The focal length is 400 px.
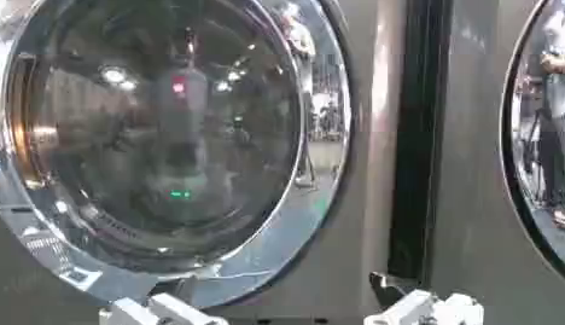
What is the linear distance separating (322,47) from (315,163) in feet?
0.471

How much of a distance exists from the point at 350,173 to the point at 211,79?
237mm

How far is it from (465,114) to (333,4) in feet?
0.703

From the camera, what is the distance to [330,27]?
48.5 cm

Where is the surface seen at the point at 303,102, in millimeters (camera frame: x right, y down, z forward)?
(26, -76, 507)

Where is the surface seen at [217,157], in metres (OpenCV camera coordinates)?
(-0.095, -0.007, 0.576)

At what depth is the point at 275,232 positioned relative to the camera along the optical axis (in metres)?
0.532

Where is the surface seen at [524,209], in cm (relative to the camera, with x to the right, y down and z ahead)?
(30.8, 6.0, 50.8)

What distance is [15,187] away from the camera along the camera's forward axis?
0.529 meters

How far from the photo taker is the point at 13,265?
1.945 feet

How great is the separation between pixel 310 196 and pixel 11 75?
0.433 m

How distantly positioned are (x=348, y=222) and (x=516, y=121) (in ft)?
0.790

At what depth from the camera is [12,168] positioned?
0.528 m

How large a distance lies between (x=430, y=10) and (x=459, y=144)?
0.173 metres

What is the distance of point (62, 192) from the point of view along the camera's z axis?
0.566m

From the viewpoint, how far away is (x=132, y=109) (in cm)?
58.4

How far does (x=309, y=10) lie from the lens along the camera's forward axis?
0.487 meters

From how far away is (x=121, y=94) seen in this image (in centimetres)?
58.5
